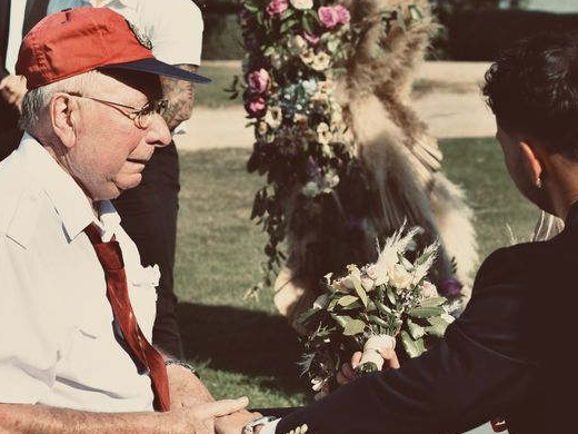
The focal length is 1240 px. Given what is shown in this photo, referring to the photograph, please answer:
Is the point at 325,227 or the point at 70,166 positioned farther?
the point at 325,227

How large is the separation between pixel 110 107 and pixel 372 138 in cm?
315

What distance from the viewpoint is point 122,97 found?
2.77 metres

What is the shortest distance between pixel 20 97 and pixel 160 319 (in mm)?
1216

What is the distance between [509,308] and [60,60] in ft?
3.91

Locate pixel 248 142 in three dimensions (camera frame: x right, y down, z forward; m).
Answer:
(-0.47, -0.86, 14.51)

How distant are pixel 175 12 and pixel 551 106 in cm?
296

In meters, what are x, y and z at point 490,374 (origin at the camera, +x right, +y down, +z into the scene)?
(0.33, 0.26, 2.04)

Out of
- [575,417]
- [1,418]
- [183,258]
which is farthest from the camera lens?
[183,258]

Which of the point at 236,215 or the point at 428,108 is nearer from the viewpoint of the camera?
the point at 236,215

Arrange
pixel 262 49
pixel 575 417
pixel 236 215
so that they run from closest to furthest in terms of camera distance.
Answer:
pixel 575 417, pixel 262 49, pixel 236 215

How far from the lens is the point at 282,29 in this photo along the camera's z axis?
553 centimetres

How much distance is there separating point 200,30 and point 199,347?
204cm

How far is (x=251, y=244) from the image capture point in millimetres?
8992

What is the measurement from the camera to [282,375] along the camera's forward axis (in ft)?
19.2

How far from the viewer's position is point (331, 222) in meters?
5.78

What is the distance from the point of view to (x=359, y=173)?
577 centimetres

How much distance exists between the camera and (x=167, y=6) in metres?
4.79

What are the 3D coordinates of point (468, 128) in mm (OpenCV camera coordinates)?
(2321, -1143, 15987)

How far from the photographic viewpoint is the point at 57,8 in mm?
5012

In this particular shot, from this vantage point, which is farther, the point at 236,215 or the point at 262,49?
the point at 236,215

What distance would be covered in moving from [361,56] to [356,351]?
9.81 feet

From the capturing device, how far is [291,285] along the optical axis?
5896mm
